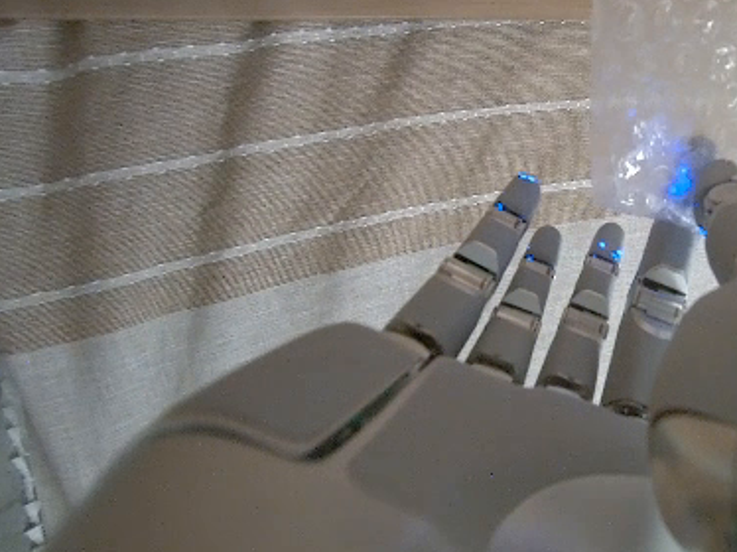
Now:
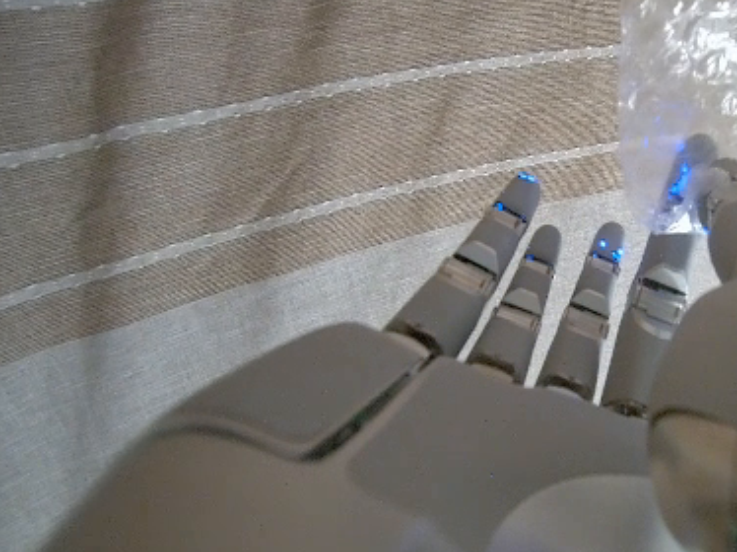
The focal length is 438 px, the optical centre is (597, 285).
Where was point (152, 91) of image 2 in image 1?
[267, 120]
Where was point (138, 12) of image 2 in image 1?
[265, 62]
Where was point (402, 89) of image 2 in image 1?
[454, 125]
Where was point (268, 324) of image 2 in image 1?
[333, 308]
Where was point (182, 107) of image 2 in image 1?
[287, 133]
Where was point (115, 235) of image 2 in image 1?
[225, 229]
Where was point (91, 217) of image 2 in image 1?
[210, 214]
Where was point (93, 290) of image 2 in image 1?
[204, 271]
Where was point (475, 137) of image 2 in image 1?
[510, 166]
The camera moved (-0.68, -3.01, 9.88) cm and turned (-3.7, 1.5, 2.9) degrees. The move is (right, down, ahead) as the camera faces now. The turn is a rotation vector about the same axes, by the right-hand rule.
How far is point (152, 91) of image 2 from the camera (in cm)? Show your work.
Same point in image 1: (267, 120)
Lens distortion: small, but non-square pixels can throw off triangulation
Depth ≈ 41.2 cm
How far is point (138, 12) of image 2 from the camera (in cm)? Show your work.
Same point in image 1: (265, 62)
Lens distortion: small, but non-square pixels can throw off triangulation
Depth ≈ 39.7 cm
